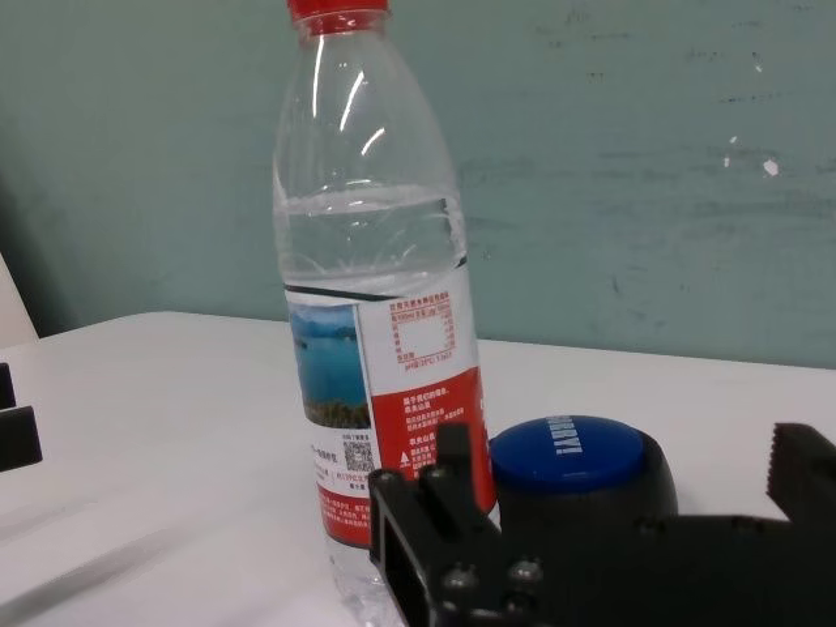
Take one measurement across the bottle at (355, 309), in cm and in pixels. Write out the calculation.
Actual size ≈ 6.0 cm
Opposite edges: (290, 317), (469, 297)
Size in pixels = √((469 - 290)² + (317 - 297)²) = 180 px
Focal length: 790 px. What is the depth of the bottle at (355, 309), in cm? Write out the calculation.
Distance = focal length · actual size / size in pixels = 790 · 6.0 / 180 = 26.3 cm
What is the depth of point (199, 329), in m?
0.826
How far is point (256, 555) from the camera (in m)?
0.346
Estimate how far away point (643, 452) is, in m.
0.327
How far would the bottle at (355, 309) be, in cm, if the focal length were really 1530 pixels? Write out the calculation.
Distance = focal length · actual size / size in pixels = 1530 · 6.0 / 180 = 51.0 cm
